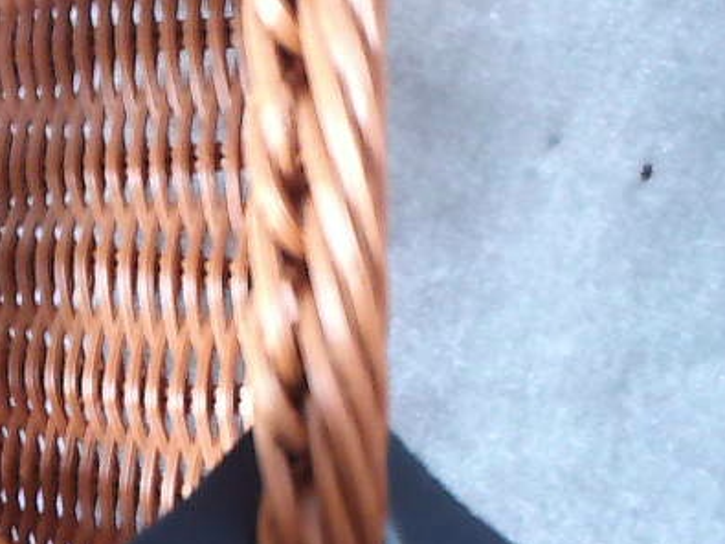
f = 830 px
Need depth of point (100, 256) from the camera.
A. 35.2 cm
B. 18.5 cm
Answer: B
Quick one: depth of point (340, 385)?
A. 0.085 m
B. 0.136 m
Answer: A
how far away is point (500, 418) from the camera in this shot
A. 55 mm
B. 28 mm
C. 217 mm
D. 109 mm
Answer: C
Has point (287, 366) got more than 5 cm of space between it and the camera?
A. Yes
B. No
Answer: A
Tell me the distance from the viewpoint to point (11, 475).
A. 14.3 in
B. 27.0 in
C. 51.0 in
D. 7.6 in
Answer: D
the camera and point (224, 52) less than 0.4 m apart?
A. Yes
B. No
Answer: A
